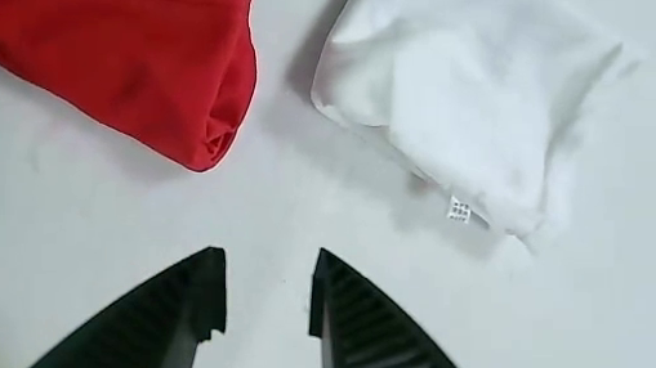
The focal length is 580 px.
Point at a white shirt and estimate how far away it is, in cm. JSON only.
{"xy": [469, 71], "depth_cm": 31.9}
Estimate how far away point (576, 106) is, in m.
0.341
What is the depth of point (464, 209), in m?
0.311
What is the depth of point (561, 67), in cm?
34.3
